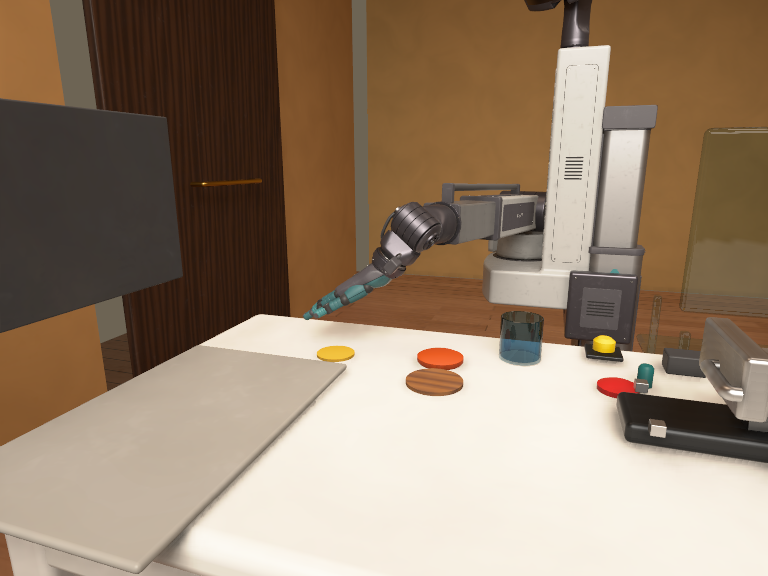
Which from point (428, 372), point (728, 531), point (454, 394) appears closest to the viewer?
point (728, 531)

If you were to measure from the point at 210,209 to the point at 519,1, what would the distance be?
11.019ft

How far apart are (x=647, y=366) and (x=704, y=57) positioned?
4305 millimetres

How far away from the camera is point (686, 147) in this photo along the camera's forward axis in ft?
13.600

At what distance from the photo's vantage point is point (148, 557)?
43.1 centimetres

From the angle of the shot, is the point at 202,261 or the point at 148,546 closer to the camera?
the point at 148,546

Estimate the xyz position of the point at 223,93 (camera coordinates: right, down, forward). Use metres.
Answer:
(-0.822, -0.997, 2.579)

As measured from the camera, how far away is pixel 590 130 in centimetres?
114.3

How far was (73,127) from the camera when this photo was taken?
0.669 meters

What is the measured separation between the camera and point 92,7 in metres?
1.833

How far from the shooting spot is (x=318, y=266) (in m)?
3.879

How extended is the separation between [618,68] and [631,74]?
0.379ft

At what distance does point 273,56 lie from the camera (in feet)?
9.836

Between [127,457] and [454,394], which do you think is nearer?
[127,457]

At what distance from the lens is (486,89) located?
14.838ft

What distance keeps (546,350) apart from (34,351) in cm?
173.1

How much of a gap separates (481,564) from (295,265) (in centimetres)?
319.4

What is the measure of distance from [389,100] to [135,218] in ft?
14.420

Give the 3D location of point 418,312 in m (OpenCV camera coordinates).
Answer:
(0.264, 0.187, 3.849)

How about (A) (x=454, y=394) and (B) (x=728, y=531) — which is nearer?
(B) (x=728, y=531)

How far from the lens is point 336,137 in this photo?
13.196ft

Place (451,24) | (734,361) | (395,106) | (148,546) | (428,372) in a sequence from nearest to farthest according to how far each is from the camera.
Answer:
1. (148,546)
2. (734,361)
3. (428,372)
4. (451,24)
5. (395,106)

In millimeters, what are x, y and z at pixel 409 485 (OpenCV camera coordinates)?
(27, 212, 540)
